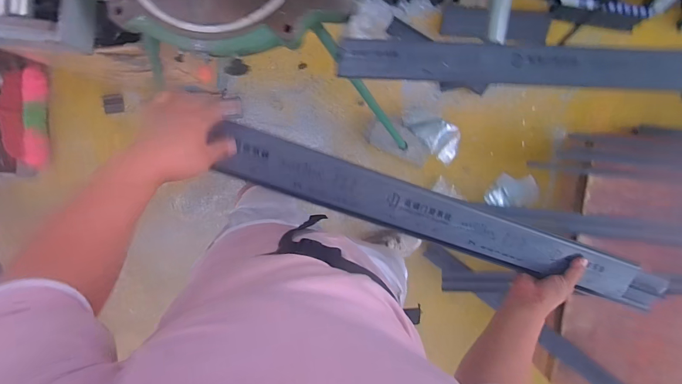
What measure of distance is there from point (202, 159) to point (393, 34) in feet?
3.83

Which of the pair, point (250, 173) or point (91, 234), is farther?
point (250, 173)

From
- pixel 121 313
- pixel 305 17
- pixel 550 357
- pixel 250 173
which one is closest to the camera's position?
pixel 250 173

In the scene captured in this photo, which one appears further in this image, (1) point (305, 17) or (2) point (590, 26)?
(2) point (590, 26)

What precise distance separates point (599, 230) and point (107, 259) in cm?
154.5

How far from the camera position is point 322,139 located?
151.0 centimetres

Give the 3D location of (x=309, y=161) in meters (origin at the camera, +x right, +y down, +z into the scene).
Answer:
(-0.047, -0.047, 0.550)

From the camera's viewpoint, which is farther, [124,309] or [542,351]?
[124,309]

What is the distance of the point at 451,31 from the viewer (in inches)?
58.30

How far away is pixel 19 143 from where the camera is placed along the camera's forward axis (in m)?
1.55

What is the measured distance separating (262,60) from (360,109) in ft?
1.54

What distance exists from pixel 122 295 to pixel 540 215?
178.4 centimetres

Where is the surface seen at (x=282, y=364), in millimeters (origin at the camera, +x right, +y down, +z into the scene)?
(-40, 120, 246)

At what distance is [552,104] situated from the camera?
132.8cm

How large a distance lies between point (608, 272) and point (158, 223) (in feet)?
5.19

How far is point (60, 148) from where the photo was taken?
162.4cm

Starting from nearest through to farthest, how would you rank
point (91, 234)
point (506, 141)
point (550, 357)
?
point (91, 234), point (550, 357), point (506, 141)

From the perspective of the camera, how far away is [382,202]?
0.57 metres

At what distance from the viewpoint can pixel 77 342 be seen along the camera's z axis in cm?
25.5

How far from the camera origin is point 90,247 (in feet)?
1.23

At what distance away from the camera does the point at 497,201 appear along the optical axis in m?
1.43

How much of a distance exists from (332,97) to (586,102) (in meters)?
1.15

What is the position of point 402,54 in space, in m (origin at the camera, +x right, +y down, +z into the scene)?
(0.111, -0.248, 0.644)
